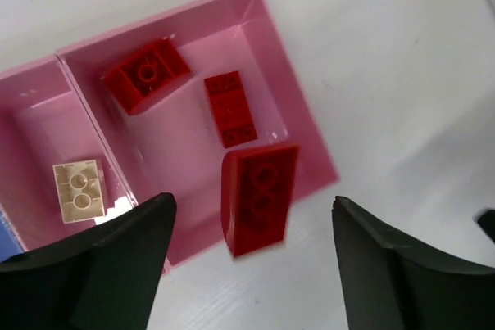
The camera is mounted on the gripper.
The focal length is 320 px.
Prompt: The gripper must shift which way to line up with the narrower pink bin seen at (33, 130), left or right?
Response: Left.

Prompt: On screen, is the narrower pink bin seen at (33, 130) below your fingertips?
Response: No.

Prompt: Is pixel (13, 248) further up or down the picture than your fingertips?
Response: Down.

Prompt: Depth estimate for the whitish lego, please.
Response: About 25.9 cm.

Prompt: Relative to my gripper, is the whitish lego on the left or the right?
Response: Left.

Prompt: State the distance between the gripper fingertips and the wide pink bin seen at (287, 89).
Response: About 15.0 cm.

